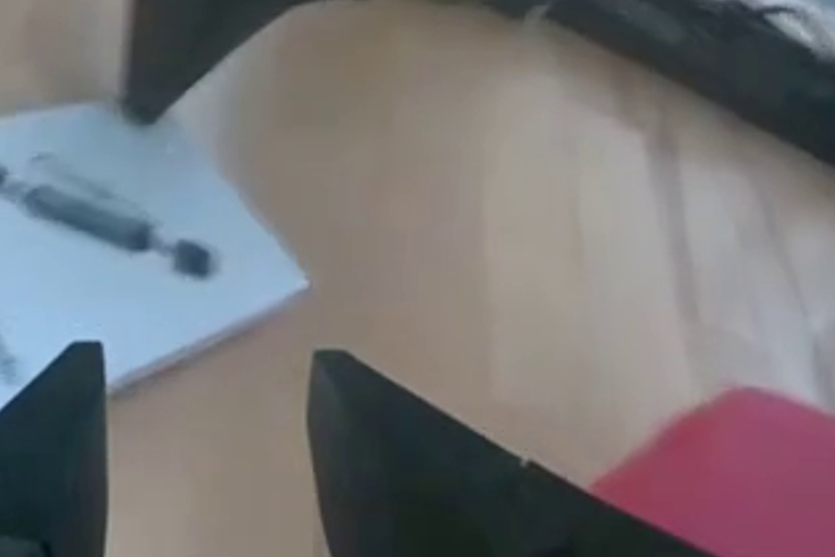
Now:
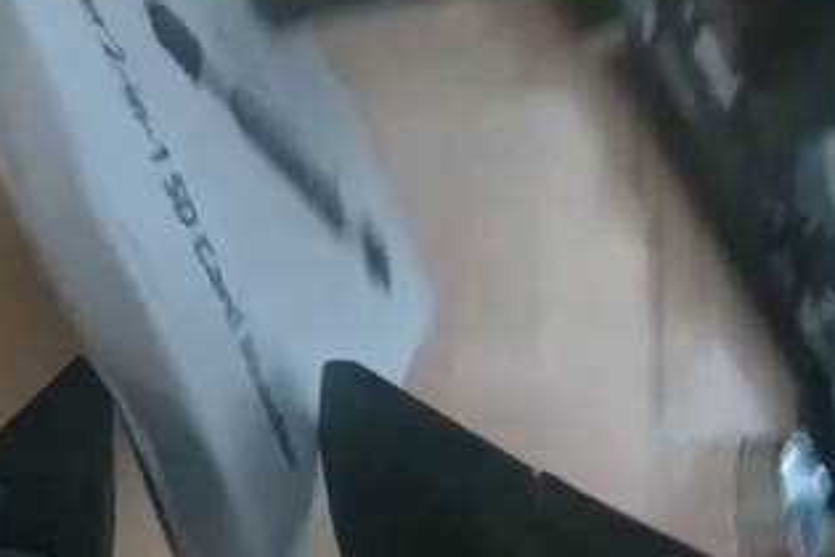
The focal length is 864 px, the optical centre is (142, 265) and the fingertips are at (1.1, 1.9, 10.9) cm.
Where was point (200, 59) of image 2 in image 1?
[1, 180]
